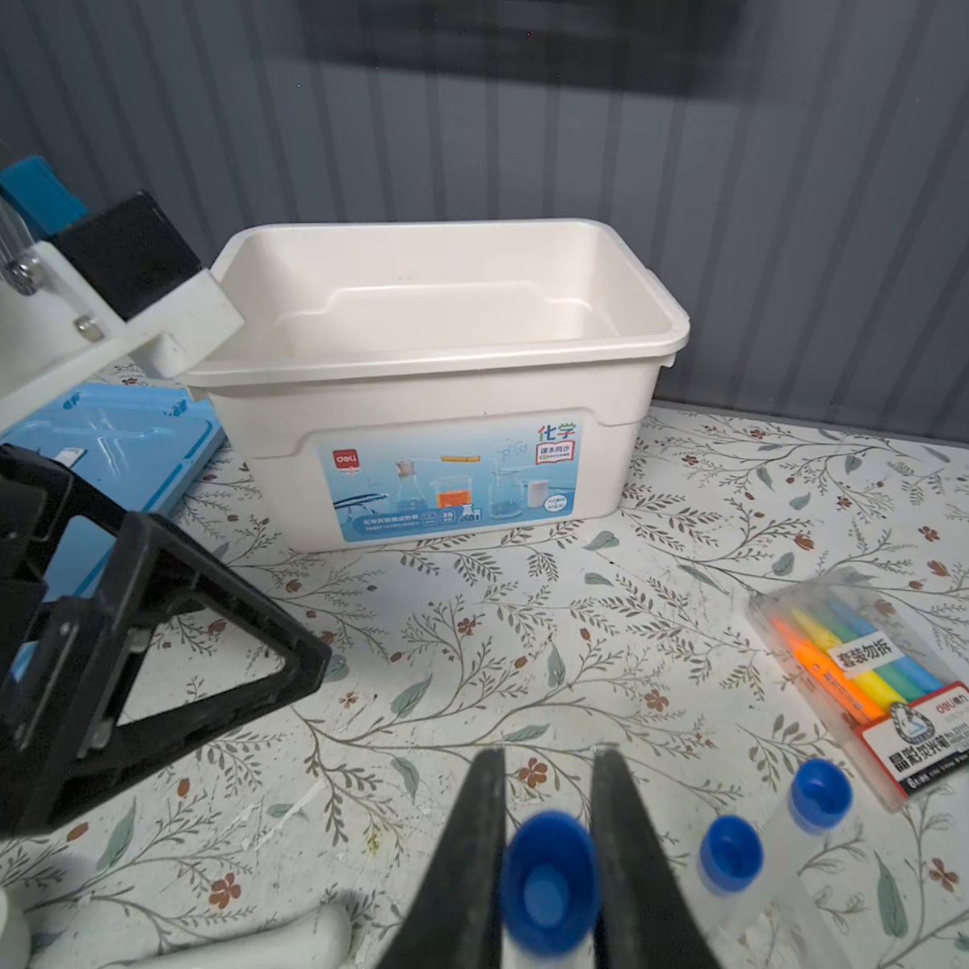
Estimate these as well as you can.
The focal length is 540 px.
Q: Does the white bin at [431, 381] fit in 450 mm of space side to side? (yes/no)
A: yes
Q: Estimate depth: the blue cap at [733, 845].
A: 150 mm
